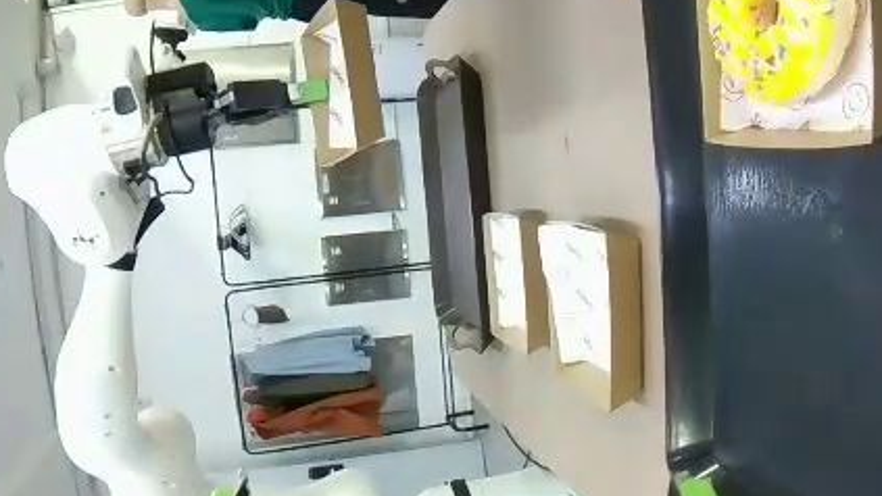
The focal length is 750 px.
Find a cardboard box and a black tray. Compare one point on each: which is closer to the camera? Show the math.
Cardboard box: pixel (522, 282), depth ≈ 75.6 cm
Black tray: pixel (862, 292), depth ≈ 32.4 cm
Depths: 32.4 < 75.6
Closer to the camera: black tray
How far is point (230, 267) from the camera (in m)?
4.446
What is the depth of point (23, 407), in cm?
342.1
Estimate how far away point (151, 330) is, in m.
4.335
